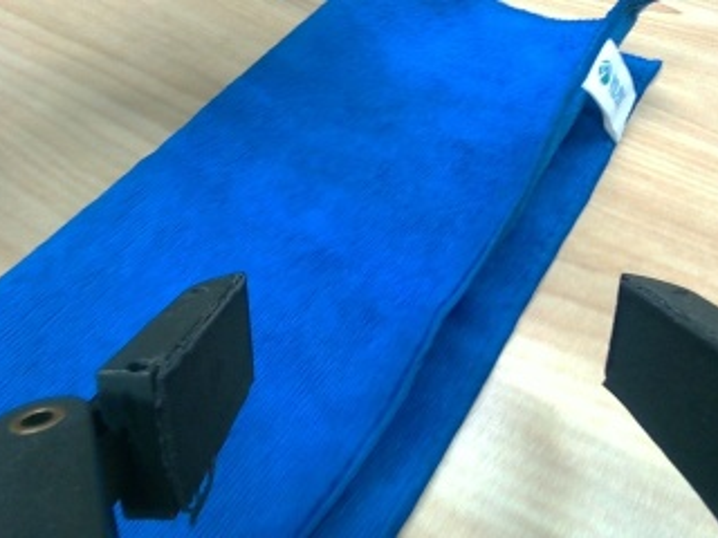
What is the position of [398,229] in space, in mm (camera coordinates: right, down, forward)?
(14, -14, 171)

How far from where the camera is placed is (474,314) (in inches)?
5.95

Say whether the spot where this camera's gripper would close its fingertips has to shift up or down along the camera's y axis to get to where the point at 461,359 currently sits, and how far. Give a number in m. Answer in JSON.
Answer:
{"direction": "down", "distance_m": 0.019}

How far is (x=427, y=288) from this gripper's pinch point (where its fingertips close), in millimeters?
47

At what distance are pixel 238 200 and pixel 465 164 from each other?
3.42 inches

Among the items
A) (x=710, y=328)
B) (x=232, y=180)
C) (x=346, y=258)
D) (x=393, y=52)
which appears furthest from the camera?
(x=393, y=52)

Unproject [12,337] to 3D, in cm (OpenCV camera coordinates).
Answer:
(-11.8, 2.3, 17.1)

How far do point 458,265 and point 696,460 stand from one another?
95 mm

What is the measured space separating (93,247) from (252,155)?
6.9 cm

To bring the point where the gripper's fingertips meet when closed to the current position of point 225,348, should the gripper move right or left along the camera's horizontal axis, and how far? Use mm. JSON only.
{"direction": "left", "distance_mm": 38}

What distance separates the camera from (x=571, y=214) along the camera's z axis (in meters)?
0.165

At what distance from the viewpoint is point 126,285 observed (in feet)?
0.578

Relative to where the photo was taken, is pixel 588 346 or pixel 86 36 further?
pixel 86 36

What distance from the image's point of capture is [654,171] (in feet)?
0.562

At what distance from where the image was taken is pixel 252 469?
13.8cm

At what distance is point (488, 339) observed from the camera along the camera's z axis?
0.147 m

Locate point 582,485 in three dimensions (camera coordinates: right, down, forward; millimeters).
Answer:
(60, 58, 126)

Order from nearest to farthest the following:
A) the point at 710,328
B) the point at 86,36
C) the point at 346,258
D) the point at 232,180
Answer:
the point at 710,328, the point at 346,258, the point at 232,180, the point at 86,36

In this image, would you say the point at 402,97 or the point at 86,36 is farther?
the point at 86,36

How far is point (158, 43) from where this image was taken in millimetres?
249

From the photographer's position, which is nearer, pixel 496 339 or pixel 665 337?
pixel 665 337

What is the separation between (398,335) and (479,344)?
0.025 metres

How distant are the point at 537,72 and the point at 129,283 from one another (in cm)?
18.2

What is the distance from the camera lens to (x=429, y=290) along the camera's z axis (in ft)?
0.518

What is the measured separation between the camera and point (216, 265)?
17.5cm

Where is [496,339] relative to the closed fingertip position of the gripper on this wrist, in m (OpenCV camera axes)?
(0.027, 0.013, 0.035)

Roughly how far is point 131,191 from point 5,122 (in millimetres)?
89
